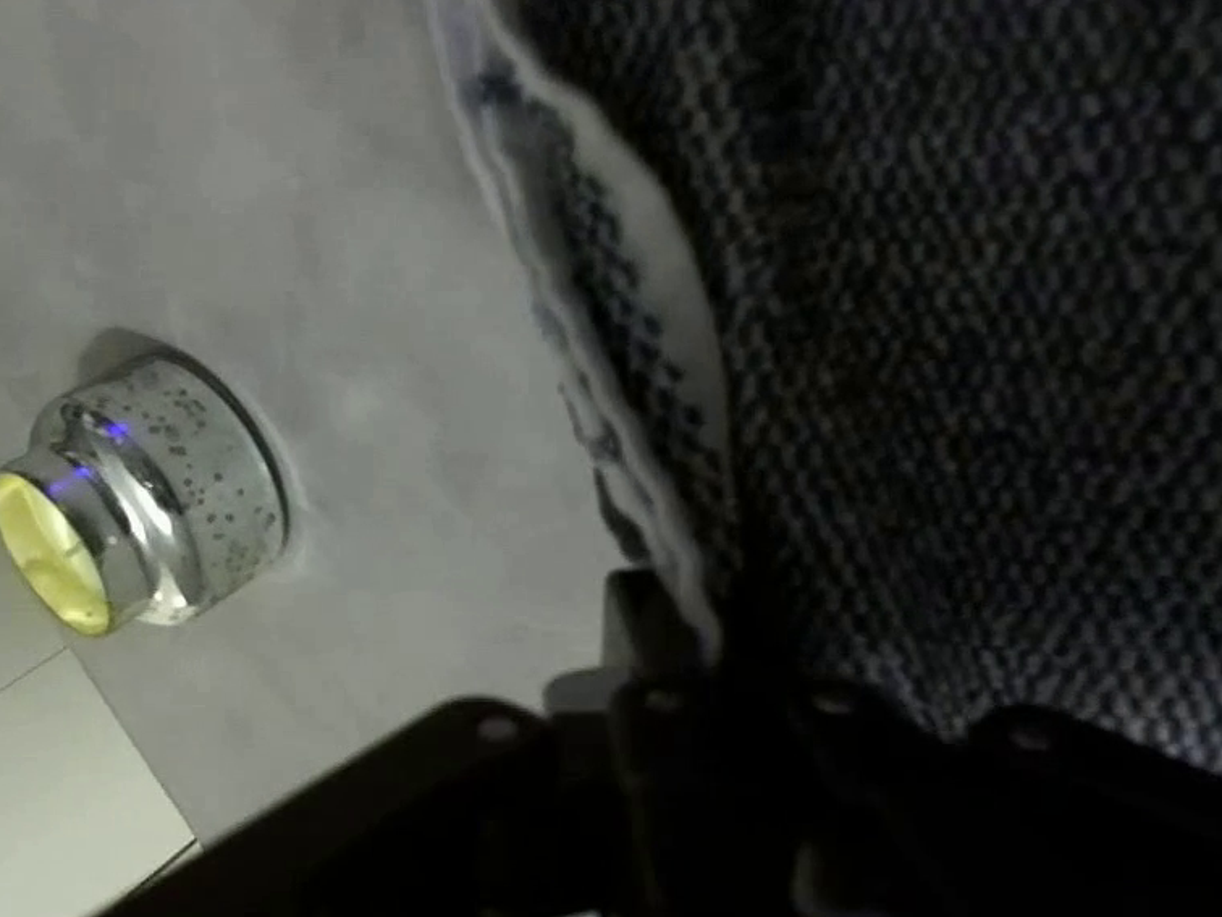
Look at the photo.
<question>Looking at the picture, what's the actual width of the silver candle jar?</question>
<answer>I'd put it at 8.9 cm.</answer>
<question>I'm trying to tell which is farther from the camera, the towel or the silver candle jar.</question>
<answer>The silver candle jar is more distant.</answer>
